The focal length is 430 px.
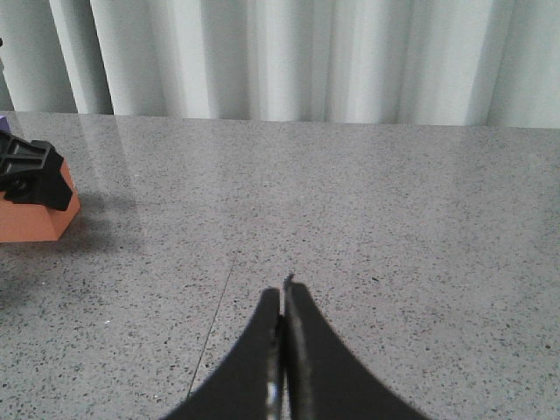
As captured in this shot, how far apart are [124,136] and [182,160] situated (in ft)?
0.462

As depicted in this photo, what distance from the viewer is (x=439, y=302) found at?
0.332m

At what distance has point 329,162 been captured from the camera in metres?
0.553

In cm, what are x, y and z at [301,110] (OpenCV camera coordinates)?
(2.8, -14.3, 67.8)

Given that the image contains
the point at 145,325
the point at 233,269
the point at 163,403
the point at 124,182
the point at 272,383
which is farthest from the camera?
the point at 124,182

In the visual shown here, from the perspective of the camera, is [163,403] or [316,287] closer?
[163,403]

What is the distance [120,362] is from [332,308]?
0.154 metres

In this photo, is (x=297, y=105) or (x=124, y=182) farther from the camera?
(x=297, y=105)

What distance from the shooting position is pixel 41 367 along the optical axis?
0.945 feet

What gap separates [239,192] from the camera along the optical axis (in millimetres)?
490

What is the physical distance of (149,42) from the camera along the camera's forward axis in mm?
653

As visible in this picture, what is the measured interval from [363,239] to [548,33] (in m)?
0.432

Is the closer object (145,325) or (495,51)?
(145,325)

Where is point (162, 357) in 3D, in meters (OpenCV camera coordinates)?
(-0.082, 0.106, 0.293)

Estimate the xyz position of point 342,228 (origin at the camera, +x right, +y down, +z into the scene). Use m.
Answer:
(0.058, 0.027, 0.422)

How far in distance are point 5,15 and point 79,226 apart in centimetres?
41.8

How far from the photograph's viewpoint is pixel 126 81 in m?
0.668

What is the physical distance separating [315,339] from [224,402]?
0.082 feet

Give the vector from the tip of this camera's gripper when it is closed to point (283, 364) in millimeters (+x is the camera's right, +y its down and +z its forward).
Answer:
(-1, 2, -29)

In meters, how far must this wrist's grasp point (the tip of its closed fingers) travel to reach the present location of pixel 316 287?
0.236

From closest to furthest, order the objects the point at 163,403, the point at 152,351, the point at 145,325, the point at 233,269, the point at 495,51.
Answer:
the point at 163,403 < the point at 152,351 < the point at 145,325 < the point at 233,269 < the point at 495,51

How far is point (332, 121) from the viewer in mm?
699

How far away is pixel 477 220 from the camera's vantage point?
43.0cm

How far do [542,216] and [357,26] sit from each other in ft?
1.151

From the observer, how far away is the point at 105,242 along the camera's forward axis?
41.1 cm

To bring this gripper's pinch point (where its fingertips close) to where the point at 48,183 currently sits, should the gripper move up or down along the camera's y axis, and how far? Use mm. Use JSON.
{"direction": "up", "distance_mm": 47}

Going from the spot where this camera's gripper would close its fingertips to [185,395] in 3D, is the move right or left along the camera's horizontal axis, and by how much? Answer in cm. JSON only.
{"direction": "left", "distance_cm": 6.2}
